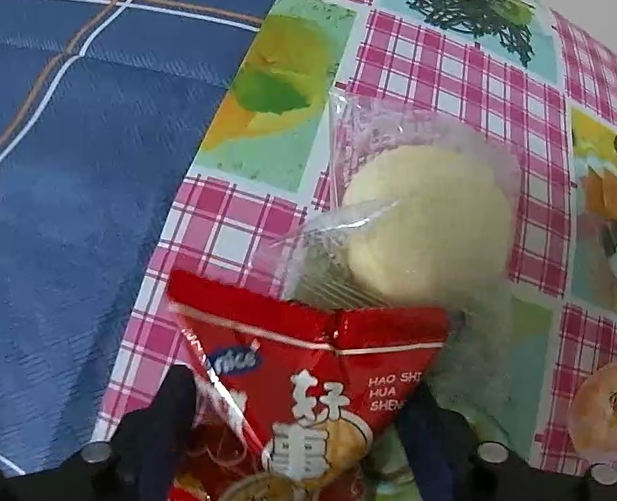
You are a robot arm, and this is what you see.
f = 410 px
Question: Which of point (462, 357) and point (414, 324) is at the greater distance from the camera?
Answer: point (462, 357)

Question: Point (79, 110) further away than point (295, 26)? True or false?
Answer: false

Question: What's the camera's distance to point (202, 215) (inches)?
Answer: 5.7

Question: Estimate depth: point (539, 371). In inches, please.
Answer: 5.8

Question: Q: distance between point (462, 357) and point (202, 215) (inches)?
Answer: 4.4

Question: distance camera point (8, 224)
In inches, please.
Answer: 5.2

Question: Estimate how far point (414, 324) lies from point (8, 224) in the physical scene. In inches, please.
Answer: 6.1

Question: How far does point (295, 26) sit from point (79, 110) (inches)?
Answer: 4.3

